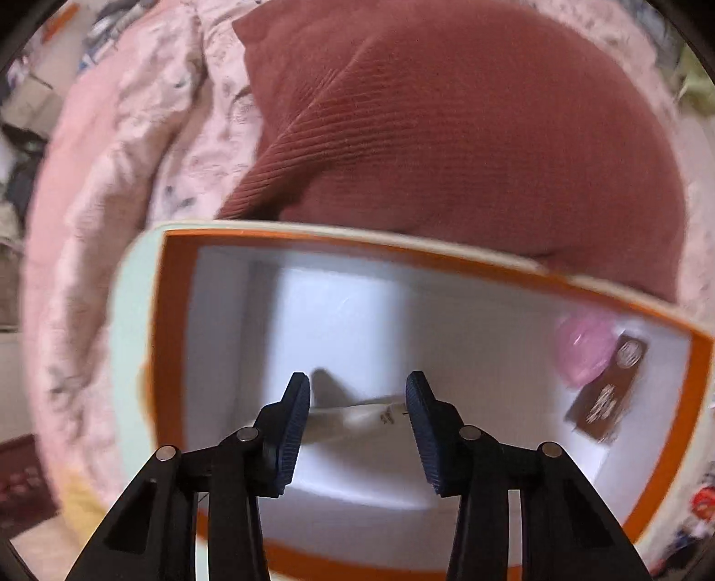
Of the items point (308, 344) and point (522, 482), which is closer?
point (522, 482)

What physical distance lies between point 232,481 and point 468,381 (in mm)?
102

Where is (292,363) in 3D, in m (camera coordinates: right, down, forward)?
(-0.031, 0.034, 0.129)

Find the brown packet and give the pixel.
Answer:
(604,399)

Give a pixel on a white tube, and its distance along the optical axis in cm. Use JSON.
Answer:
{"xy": [357, 418], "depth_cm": 11.2}

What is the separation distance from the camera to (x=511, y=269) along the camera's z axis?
71 millimetres

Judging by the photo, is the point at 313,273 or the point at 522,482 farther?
the point at 313,273

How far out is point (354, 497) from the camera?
0.118 metres

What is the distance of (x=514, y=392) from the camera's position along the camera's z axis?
4.26 inches

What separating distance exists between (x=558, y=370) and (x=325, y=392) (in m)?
0.116

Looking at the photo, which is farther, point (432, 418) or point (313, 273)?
point (313, 273)

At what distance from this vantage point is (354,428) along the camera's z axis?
0.365 ft

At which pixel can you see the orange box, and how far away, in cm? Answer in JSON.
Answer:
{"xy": [454, 259], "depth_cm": 7.1}

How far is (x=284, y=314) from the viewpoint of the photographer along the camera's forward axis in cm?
13.0

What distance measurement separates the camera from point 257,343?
13.0 cm

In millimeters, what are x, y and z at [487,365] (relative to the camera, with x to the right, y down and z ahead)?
(58, 33, 113)

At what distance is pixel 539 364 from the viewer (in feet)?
0.358

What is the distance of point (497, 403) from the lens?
0.108 m

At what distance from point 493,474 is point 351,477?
9.0 cm

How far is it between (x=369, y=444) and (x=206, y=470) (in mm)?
80
